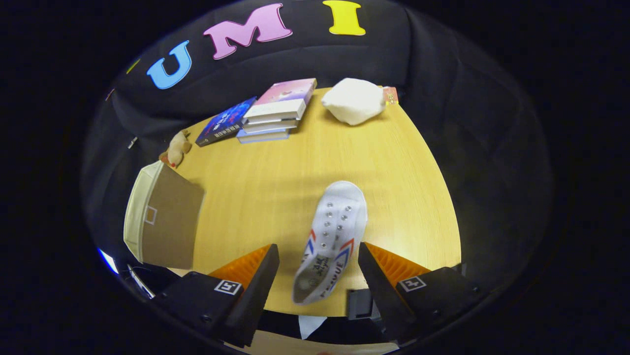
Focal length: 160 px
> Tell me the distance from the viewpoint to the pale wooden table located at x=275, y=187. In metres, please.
Its depth is about 0.340 metres.
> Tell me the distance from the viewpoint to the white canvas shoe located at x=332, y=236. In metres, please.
Its depth is about 0.217 metres.
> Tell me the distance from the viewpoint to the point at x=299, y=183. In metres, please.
Its depth is about 0.334 metres.
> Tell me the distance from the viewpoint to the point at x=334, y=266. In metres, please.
Its depth is about 0.187 metres.
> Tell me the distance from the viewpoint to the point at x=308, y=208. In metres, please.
Its depth is about 0.298 metres.
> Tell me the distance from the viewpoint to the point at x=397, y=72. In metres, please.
Its depth is about 0.543 metres.
